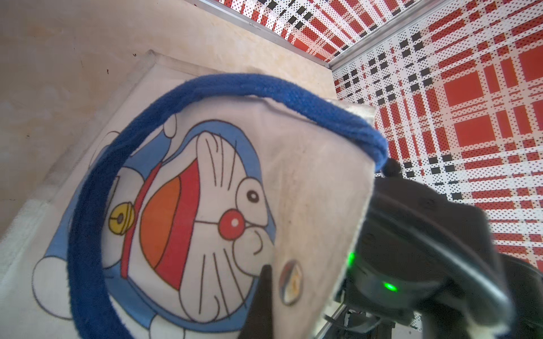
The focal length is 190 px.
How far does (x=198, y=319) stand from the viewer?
0.103 meters

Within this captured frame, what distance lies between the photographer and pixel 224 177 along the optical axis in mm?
117

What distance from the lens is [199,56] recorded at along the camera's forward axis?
37.5cm

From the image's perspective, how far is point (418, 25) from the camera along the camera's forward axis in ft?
1.933

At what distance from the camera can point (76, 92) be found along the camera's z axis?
243 millimetres

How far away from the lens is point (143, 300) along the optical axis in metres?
0.116

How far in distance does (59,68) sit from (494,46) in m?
0.887

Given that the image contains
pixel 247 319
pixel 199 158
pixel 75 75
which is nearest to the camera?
pixel 247 319

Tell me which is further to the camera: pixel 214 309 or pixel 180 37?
pixel 180 37

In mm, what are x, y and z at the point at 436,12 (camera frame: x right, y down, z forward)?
(479, -426, 555)

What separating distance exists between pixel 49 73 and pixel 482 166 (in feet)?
2.969

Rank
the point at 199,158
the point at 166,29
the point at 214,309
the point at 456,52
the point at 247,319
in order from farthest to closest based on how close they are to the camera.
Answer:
the point at 456,52
the point at 166,29
the point at 199,158
the point at 214,309
the point at 247,319

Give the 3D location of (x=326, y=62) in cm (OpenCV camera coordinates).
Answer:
(21.3, -38.9, 75.9)

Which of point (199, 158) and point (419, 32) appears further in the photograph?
point (419, 32)

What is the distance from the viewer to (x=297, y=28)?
1.906 feet

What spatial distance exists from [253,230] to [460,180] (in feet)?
2.376

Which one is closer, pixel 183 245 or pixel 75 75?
pixel 183 245

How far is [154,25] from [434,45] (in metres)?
0.740

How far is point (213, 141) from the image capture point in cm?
12.3

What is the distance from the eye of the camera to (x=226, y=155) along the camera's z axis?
0.391 feet

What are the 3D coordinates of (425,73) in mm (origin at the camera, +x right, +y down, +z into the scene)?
(476, -275, 593)

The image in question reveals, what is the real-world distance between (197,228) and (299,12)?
616 millimetres
